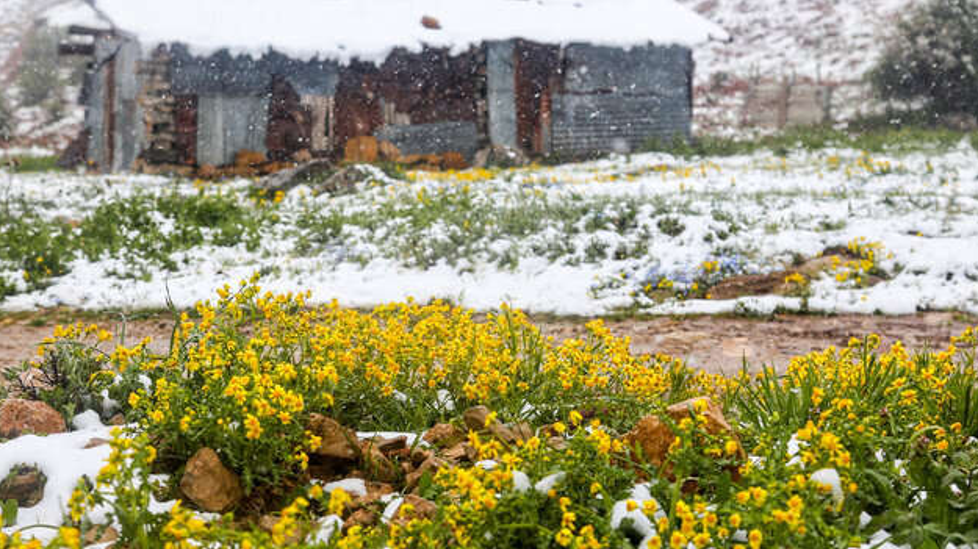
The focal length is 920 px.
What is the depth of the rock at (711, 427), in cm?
317.2
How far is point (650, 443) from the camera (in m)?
3.242
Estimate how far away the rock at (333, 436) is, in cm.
345.1
